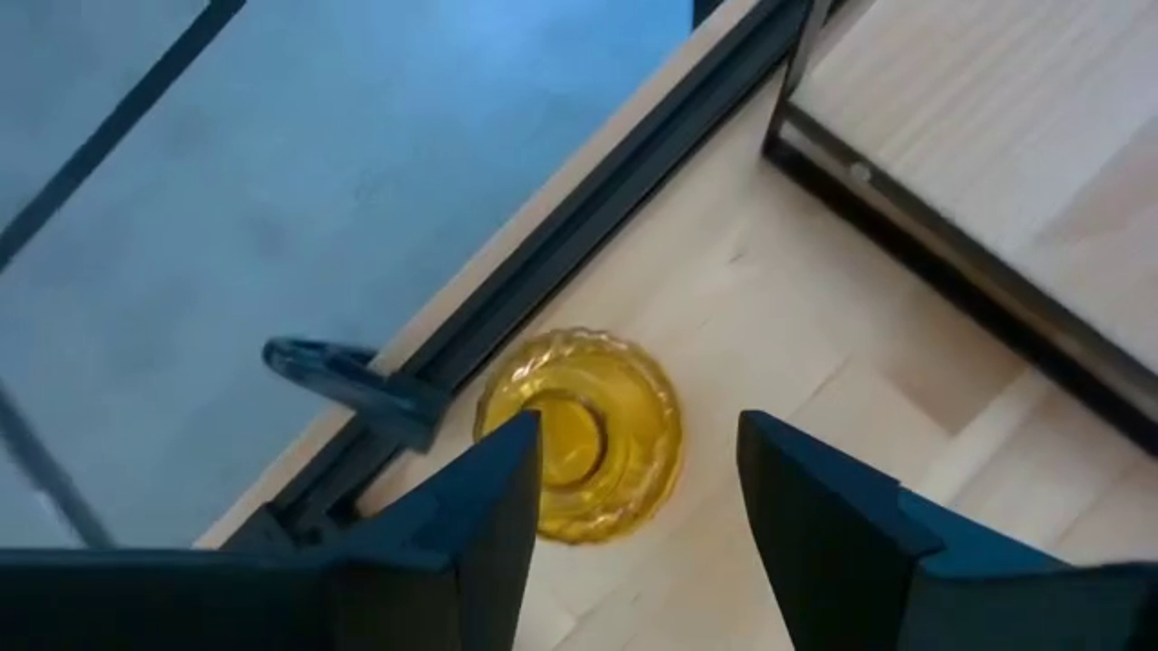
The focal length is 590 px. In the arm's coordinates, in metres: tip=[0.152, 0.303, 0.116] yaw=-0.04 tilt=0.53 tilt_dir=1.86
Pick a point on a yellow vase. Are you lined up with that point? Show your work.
Yellow vase: at (581, 377)
Where the gripper would land: (654, 430)
Error right in the picture ≈ -0.018 m
Error up in the picture ≈ 0.013 m
Picture right, in the arm's axes = (cos(yaw), sin(yaw)) = (cos(-0.04), sin(-0.04)) = (0.999, -0.040)
Picture up, in the arm's axes = (-sin(yaw), cos(yaw)) = (0.040, 0.999)
Move = error right * picture right + error up * picture up = -0.018 * (0.999, -0.040) + 0.013 * (0.040, 0.999) = (-0.017, 0.014) m
Target = tip + move = (0.152, 0.303) + (-0.017, 0.014) = (0.135, 0.317) m
Length of the move = sqrt((-0.017)^2 + 0.014^2) = 0.022 m
Lined up (within 0.02 m)? 0.022 >= 0.02, so no
